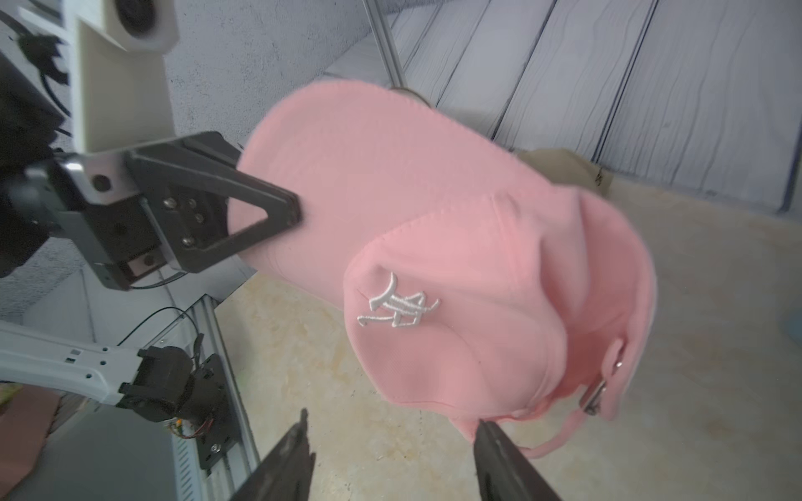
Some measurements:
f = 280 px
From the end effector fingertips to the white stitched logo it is 6.7 cm.
